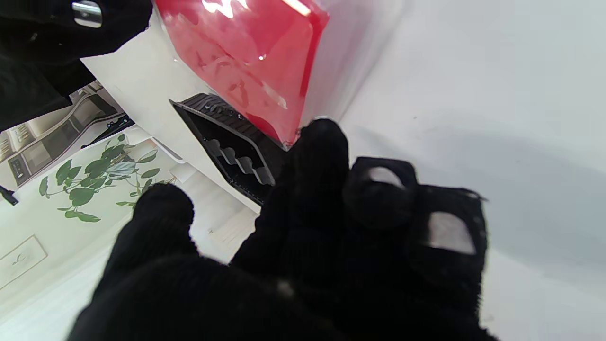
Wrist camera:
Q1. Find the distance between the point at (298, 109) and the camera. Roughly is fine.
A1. I'd say 16 centimeters.

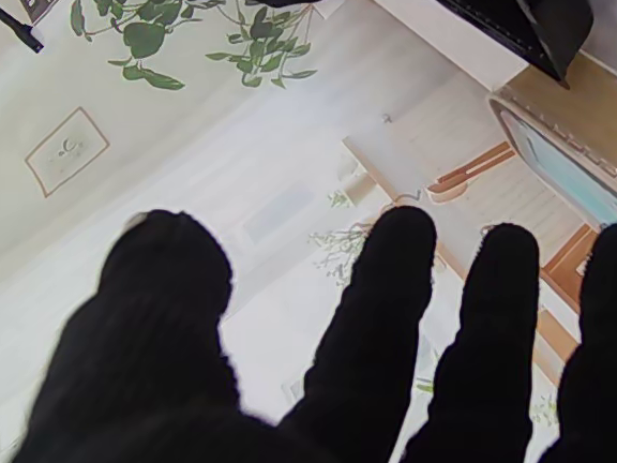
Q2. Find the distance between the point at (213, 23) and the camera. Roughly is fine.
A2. I'd say 97 centimeters.

